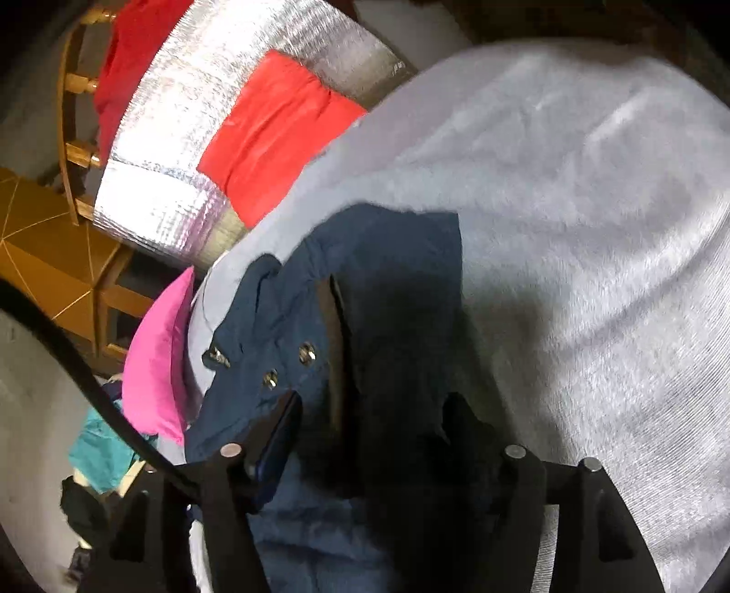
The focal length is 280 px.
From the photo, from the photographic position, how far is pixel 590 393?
8.3 centimetres

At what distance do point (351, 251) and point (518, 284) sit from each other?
0.104 meters

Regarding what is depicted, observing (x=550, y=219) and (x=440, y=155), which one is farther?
(x=440, y=155)

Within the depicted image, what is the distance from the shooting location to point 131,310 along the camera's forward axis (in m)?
0.690

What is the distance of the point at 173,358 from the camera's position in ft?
1.580

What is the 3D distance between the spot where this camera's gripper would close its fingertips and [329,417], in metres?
0.024

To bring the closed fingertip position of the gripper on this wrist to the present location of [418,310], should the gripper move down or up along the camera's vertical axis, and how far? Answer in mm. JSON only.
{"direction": "up", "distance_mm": 42}

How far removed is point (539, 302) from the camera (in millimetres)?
112

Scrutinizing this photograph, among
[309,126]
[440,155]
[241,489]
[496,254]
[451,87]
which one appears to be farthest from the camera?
[309,126]

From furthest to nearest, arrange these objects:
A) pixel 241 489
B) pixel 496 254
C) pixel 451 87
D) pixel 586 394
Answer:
pixel 451 87 → pixel 496 254 → pixel 586 394 → pixel 241 489

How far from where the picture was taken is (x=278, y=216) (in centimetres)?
45.5

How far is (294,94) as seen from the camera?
434 millimetres

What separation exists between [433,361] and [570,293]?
0.073 meters

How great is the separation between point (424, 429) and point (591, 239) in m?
0.120

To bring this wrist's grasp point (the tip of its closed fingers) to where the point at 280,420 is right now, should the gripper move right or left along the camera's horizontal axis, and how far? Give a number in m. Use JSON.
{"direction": "left", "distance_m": 0.033}

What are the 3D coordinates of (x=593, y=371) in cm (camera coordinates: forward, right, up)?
(8.5, 9.2, -2.0)

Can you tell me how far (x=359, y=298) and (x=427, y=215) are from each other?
0.069 meters

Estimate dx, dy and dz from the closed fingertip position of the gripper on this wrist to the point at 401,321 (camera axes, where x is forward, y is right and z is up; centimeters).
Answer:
(0.7, 1.5, 3.6)

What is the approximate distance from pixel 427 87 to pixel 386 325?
36.0 centimetres

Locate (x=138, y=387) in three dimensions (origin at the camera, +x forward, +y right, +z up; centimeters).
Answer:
(45.3, -51.5, -15.0)

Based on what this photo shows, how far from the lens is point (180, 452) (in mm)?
535

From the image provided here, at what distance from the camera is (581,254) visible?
0.331 feet

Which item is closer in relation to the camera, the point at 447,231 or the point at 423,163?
the point at 447,231

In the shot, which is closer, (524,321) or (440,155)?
(524,321)

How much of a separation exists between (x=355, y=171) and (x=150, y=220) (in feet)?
2.633

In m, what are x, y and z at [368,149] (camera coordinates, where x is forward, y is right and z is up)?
(0.311, -0.001, 0.220)

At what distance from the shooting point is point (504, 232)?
0.136 m
